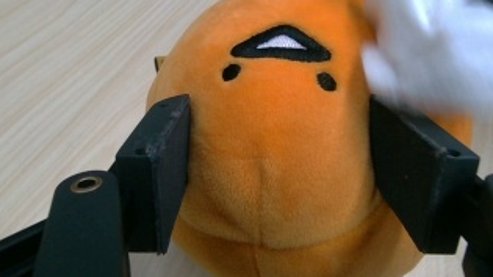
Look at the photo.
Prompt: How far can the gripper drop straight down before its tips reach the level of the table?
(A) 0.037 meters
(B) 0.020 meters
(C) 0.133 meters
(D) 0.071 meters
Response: (D) 0.071 meters

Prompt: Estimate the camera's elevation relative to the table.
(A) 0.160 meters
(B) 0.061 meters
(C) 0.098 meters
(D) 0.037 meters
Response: (A) 0.160 meters

